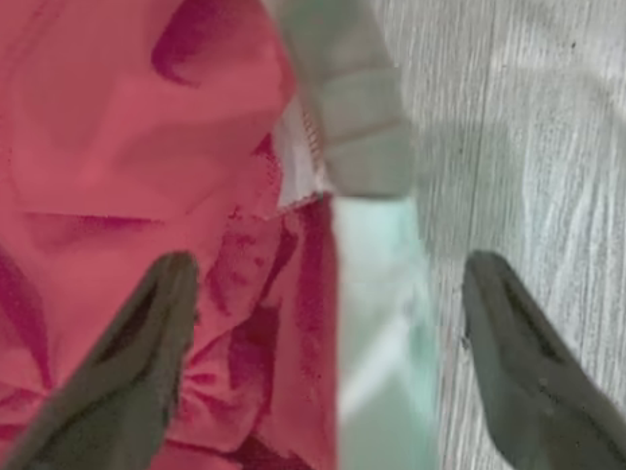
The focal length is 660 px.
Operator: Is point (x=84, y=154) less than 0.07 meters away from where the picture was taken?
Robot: nope
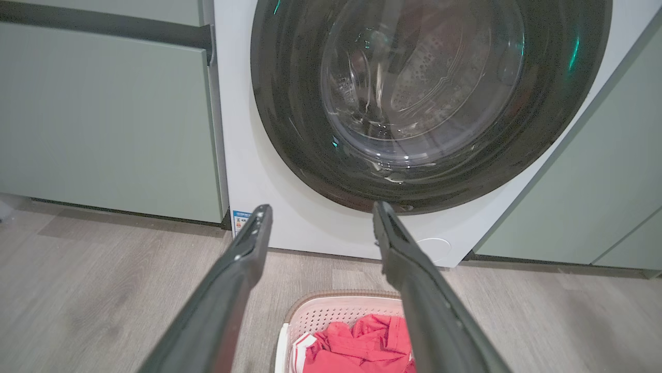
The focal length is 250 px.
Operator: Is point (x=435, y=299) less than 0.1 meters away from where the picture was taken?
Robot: yep
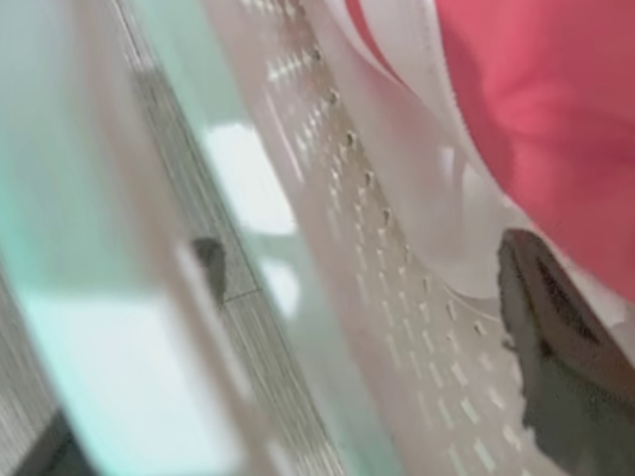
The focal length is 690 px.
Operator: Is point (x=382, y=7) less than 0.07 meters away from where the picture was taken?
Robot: nope
